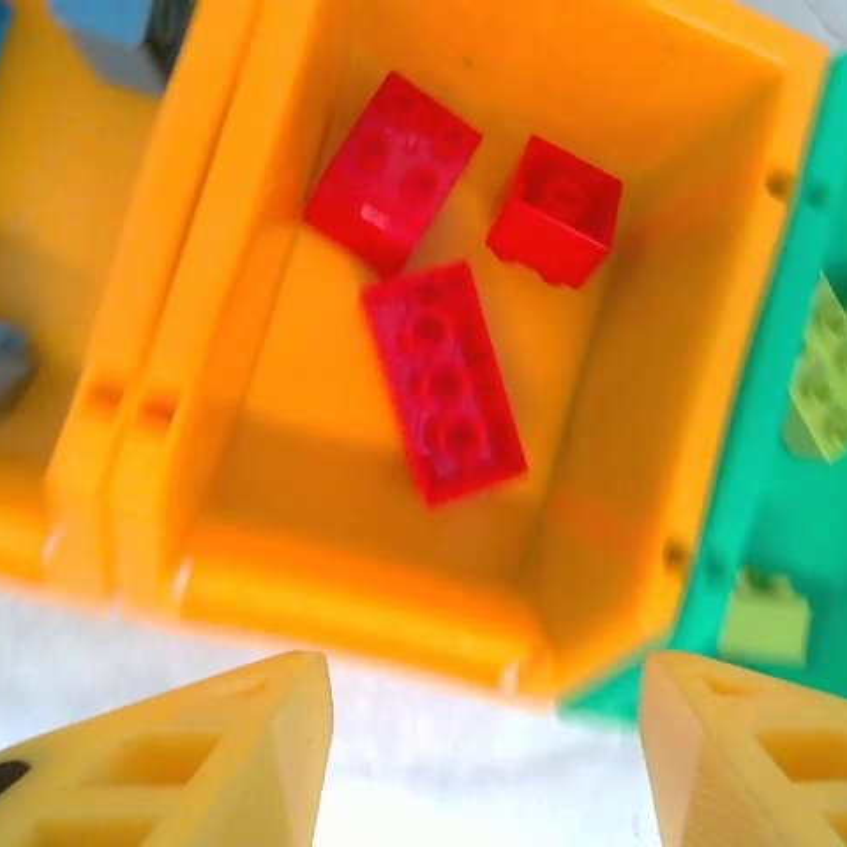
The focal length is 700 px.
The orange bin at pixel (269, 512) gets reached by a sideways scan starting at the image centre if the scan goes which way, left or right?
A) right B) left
B) left

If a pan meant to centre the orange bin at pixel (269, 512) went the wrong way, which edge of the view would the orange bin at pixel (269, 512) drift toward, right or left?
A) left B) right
A) left

